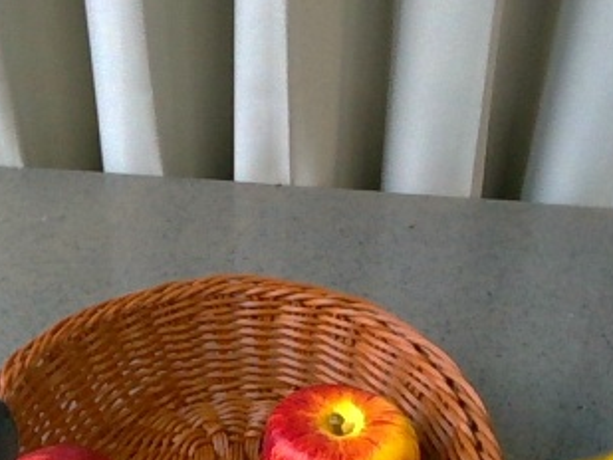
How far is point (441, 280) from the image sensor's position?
0.578 meters

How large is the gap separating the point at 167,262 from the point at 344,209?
164mm

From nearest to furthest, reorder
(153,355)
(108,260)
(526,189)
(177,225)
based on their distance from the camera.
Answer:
(153,355) → (108,260) → (177,225) → (526,189)

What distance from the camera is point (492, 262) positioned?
60.4 cm

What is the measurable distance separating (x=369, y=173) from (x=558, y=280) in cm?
20.1

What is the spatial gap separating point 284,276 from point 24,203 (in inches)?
9.60

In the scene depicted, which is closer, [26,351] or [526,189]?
[26,351]

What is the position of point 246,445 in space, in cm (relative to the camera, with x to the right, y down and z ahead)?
(-3.1, 11.0, 39.9)

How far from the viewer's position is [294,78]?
24.37 inches

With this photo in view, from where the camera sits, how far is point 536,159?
2.307 ft

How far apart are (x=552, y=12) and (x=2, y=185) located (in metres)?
0.482

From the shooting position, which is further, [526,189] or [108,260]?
[526,189]

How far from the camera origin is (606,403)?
47.0 cm

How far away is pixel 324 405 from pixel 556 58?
0.421 meters

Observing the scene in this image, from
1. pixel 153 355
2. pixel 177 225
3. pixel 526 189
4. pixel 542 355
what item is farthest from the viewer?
pixel 526 189

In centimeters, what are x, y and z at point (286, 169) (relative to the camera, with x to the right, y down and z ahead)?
(-1.8, -5.1, 67.9)

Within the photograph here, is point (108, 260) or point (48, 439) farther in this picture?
point (108, 260)

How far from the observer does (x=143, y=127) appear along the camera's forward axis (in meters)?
0.667

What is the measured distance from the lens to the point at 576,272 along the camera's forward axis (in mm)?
595

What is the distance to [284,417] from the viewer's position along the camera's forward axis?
0.339m

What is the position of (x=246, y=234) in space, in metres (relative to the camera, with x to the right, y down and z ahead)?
(-0.047, 0.004, 0.622)

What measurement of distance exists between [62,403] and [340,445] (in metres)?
0.149

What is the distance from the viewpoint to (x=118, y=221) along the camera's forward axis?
24.96 inches
